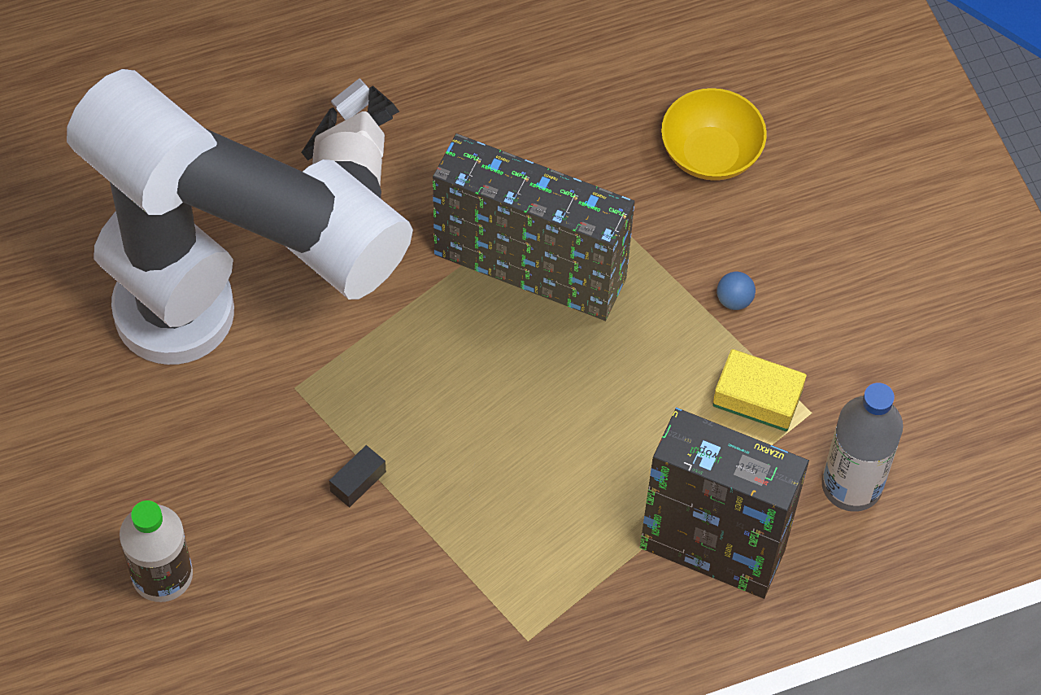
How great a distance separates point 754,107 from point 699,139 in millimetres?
74

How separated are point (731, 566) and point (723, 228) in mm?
440

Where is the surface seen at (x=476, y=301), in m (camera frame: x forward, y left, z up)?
(2.827, 0.048, 0.051)

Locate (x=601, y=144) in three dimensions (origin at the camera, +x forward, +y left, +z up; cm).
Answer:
(293.1, -9.3, 23.4)

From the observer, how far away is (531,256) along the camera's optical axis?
2766 mm

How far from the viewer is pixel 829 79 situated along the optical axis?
9.776 feet

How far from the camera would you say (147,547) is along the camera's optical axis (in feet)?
8.366

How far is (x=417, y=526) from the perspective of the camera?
2.696 metres

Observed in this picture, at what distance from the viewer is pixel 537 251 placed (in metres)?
2.751

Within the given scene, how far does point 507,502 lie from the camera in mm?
2710

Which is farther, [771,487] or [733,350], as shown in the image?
[733,350]

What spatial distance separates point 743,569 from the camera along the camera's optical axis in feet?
8.601

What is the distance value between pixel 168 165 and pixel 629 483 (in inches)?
24.22

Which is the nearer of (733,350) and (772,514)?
(772,514)

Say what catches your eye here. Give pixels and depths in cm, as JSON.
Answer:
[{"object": "box", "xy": [721, 502], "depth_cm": 251.4}, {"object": "ball", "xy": [736, 290], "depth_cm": 279.4}]

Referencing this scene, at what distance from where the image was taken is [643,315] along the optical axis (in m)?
2.823

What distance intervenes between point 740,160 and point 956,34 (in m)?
1.074

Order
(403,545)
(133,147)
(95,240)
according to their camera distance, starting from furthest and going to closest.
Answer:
(95,240), (403,545), (133,147)
